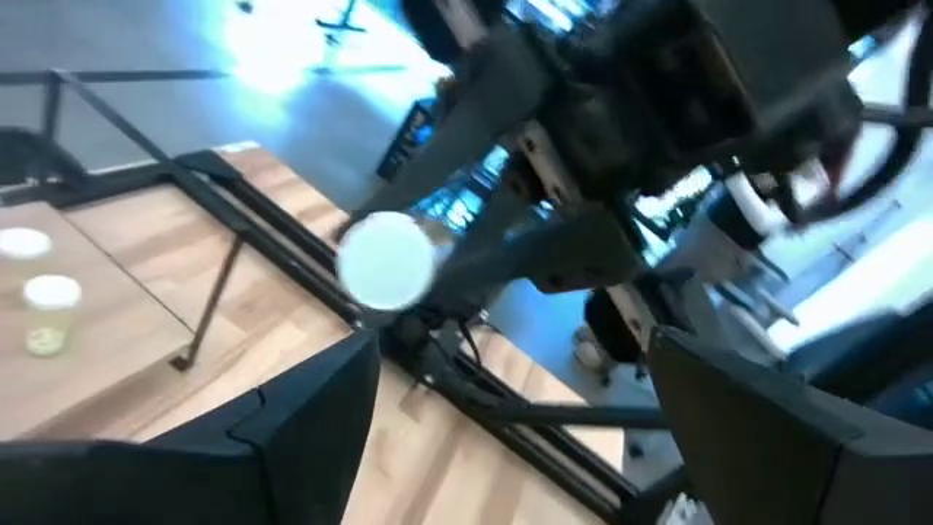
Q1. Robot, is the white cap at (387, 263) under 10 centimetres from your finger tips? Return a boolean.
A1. true

